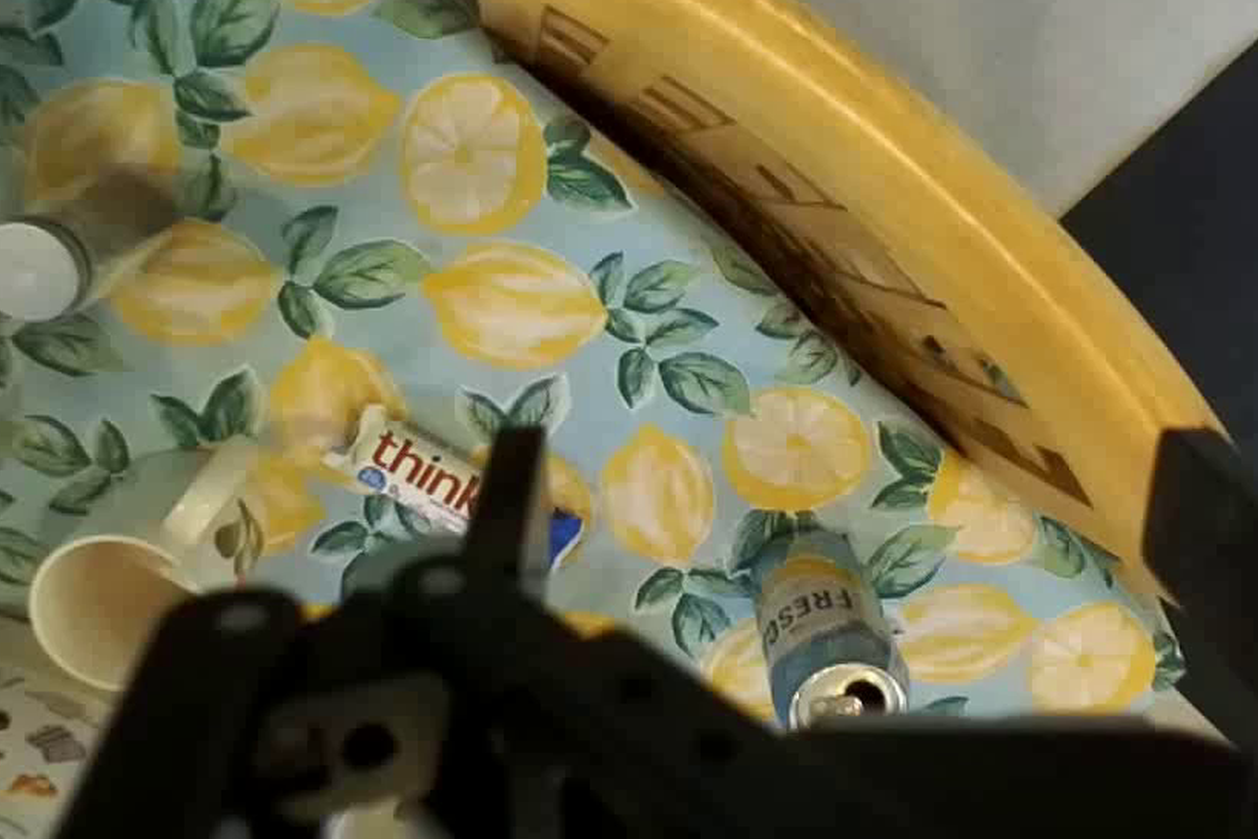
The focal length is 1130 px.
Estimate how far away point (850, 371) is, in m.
0.601
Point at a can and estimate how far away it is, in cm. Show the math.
Position in the image: (819, 613)
Edge pixels: (760, 639), (884, 615)
Apparent size = √((884 - 760)² + (639 - 615)²) = 126 px
Real size ≈ 6.1 cm
Distance from the camera = focal length × real size / apparent size = 1130 × 6.1 / 126 = 54.7 cm
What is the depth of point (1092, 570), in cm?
64.7
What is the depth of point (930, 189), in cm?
36.7
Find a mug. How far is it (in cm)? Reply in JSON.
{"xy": [137, 560], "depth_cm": 55.1}
